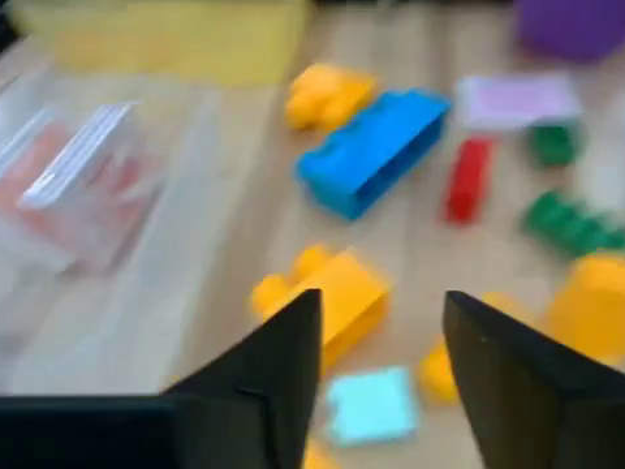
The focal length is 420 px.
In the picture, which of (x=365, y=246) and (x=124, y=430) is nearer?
(x=124, y=430)

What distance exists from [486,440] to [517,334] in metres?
0.02

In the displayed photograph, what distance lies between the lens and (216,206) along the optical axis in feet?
1.07

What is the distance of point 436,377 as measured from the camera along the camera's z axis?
21.1 centimetres

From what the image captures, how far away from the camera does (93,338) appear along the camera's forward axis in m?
0.27

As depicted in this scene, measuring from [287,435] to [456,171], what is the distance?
25.8cm

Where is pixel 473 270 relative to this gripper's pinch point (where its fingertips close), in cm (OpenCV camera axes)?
(8.8, 0.4, 16.5)

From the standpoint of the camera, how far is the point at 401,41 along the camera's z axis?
1.521ft

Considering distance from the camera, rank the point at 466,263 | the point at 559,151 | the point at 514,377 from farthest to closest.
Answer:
the point at 559,151, the point at 466,263, the point at 514,377

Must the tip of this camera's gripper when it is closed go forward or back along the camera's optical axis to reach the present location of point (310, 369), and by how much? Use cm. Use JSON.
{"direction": "back", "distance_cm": 2.2}

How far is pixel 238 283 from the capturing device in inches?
11.11

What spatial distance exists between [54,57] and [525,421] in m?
0.52

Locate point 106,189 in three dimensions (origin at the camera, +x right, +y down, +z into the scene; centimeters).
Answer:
(-13.0, -2.8, 27.8)

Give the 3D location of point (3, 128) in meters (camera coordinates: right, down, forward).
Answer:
(-0.278, -0.096, 0.404)

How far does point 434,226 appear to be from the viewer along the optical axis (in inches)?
11.76

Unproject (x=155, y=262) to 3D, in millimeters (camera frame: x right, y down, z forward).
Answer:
(-106, 19, 298)

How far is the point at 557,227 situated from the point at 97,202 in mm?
296

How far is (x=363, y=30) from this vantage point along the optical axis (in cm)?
48.1

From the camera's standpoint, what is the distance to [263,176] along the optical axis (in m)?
0.34

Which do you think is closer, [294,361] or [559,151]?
[294,361]

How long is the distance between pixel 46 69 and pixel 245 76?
220 mm

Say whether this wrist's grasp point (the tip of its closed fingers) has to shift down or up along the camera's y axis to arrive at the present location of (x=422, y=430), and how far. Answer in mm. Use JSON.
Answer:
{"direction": "down", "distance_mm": 83}

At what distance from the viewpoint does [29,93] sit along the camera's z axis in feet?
1.44

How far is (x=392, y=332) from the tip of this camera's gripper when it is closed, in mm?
151

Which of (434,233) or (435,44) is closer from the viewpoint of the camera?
(434,233)

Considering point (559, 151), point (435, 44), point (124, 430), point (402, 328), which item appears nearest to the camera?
point (124, 430)

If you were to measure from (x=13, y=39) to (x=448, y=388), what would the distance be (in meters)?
0.58
